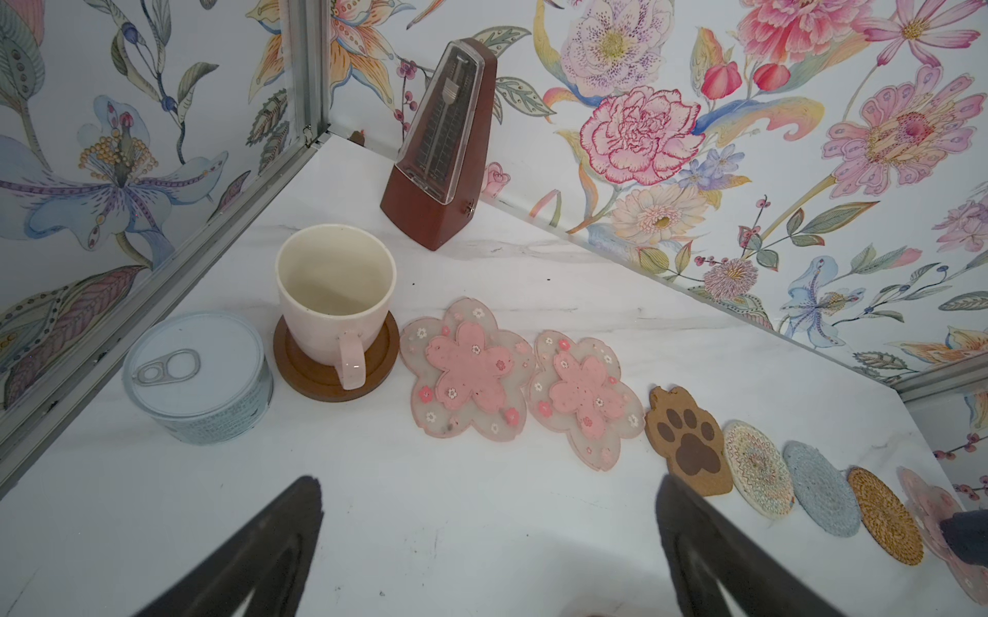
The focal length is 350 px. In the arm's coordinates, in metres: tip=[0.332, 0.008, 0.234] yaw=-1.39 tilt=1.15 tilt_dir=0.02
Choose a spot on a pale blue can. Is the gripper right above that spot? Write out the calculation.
Pale blue can: pixel (197, 379)
Spot straight below the gripper: (386, 556)
Error right in the picture ~ -0.144 m
Error up in the picture ~ 0.085 m
Picture right, in the arm's axes = (cos(yaw), sin(yaw)) = (cos(-1.39), sin(-1.39)) = (0.180, -0.984)
Picture up, in the arm's axes = (-sin(yaw), cos(yaw)) = (0.984, 0.180)
Move = error right * picture right + error up * picture up = -0.144 * (0.180, -0.984) + 0.085 * (0.984, 0.180) = (0.058, 0.157) m
Goal = tip + move = (0.332, 0.008) + (0.058, 0.157) = (0.390, 0.165) m
Length of the move = sqrt(0.058**2 + 0.157**2) = 0.167 m
Lined up (within 0.02 m)? 0.167 >= 0.02, so no
